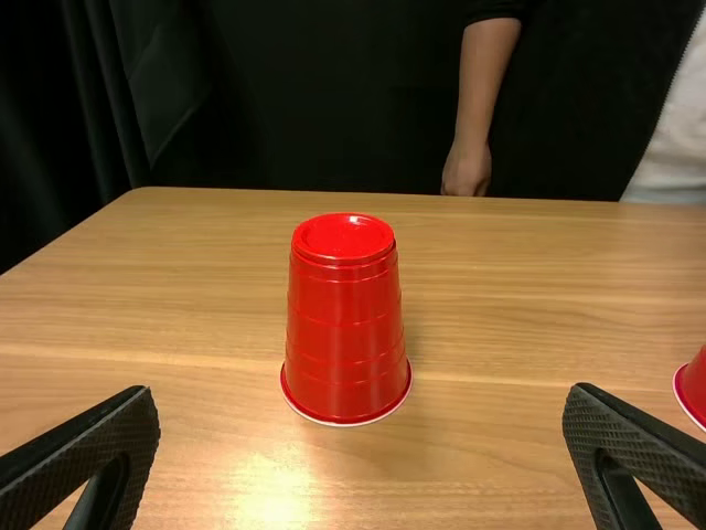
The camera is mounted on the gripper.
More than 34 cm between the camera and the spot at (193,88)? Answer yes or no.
Yes.

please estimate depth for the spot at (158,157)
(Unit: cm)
68.9

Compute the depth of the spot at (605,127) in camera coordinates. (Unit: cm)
59.6

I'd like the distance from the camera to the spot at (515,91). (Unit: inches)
24.5

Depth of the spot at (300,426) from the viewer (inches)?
10.8

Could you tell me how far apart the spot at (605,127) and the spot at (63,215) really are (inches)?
33.6

